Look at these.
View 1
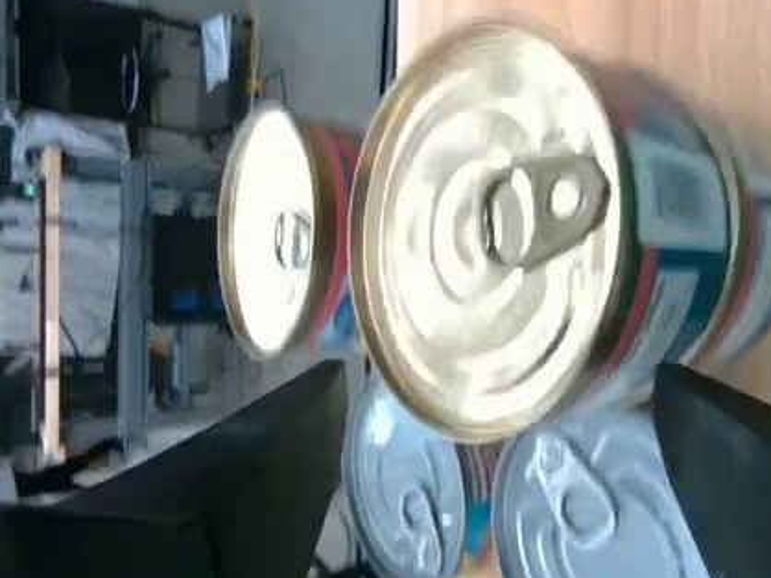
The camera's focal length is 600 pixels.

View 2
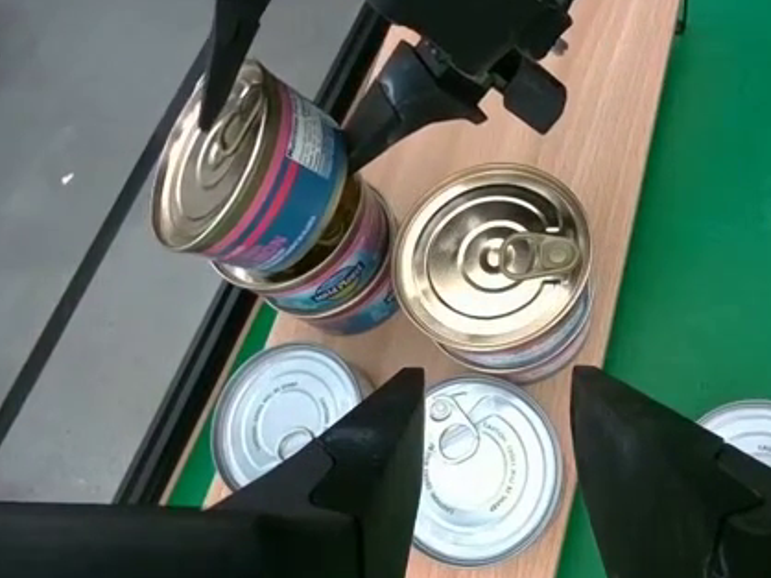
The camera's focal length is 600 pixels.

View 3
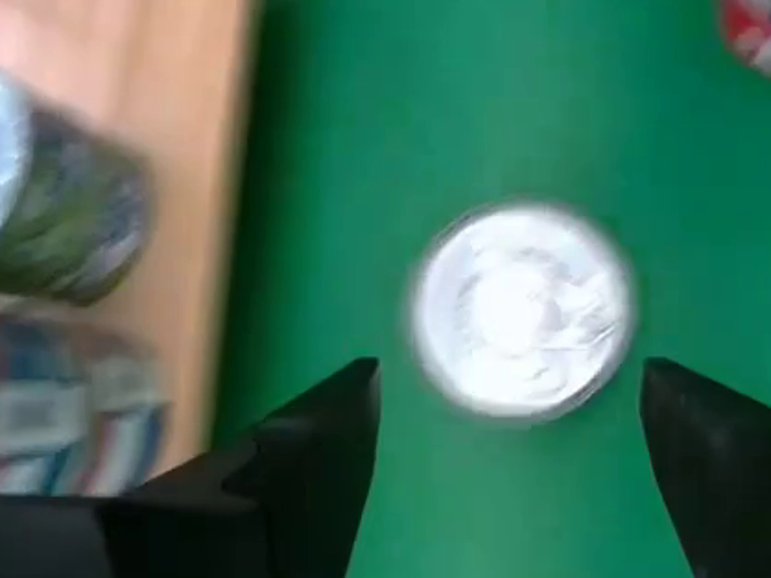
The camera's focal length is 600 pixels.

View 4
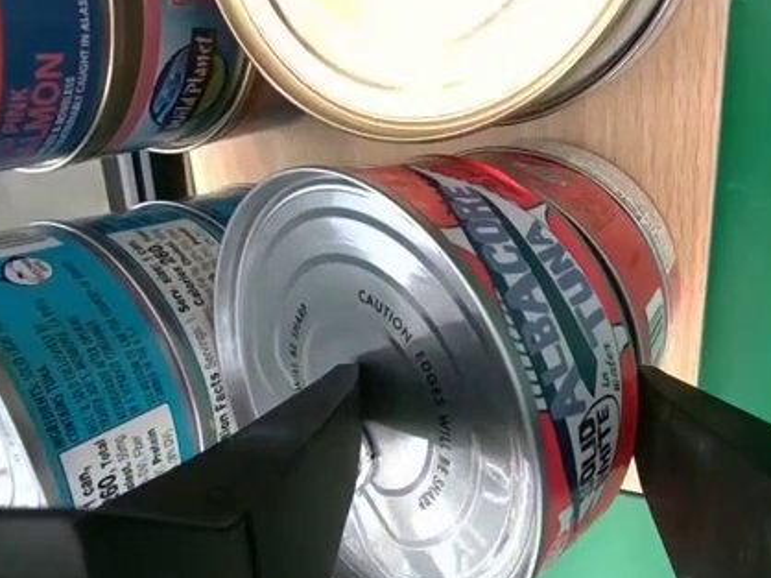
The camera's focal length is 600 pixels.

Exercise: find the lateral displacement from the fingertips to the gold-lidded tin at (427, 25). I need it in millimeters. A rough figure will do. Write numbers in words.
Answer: Thirteen millimetres left
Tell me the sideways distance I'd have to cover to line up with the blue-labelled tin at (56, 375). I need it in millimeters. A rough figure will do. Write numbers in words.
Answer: Eighty-four millimetres left
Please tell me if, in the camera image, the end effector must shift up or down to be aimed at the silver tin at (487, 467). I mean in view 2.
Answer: Down
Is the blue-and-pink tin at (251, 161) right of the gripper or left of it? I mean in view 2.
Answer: Left
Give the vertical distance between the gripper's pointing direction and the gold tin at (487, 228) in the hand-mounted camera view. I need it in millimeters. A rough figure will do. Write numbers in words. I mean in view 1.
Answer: Twenty-six millimetres up
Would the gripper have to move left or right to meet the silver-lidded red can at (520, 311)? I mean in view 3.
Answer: Right
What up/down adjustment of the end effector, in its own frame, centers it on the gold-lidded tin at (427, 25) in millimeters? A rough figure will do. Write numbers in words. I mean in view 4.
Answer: Sixty-two millimetres up
